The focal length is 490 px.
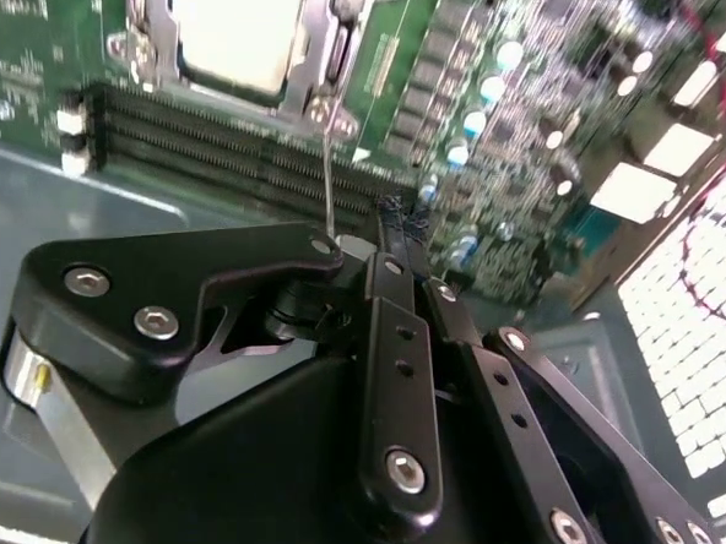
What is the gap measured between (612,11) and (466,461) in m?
0.155

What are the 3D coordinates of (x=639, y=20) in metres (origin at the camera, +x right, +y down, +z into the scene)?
(0.090, -0.083, 0.158)

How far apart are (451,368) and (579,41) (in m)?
0.130

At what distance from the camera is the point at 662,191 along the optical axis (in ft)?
0.544

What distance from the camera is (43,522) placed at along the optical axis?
13.1 centimetres

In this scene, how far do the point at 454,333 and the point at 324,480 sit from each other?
2.04 inches

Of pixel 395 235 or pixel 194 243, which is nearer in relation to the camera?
pixel 194 243

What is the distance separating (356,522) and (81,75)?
208 millimetres

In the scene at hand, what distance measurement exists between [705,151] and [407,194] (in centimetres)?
10.6

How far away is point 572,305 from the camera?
210 millimetres

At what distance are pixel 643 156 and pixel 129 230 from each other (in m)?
0.202

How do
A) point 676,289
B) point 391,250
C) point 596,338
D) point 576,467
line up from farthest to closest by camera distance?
point 596,338 > point 676,289 > point 391,250 > point 576,467

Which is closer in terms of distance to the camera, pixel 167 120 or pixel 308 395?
pixel 308 395

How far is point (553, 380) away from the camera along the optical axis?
4.26 inches

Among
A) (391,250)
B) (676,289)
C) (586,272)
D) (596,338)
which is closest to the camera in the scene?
(391,250)

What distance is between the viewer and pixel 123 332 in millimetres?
67

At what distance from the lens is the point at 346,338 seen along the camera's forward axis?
0.101 metres

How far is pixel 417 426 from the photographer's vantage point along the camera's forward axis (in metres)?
0.071

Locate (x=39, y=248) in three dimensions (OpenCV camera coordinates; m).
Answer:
(-0.049, -0.004, 0.072)

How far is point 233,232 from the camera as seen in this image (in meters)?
0.100

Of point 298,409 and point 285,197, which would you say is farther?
point 285,197

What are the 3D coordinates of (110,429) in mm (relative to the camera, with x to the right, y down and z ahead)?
(-34, 21, 65)

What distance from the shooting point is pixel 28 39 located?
0.187 m
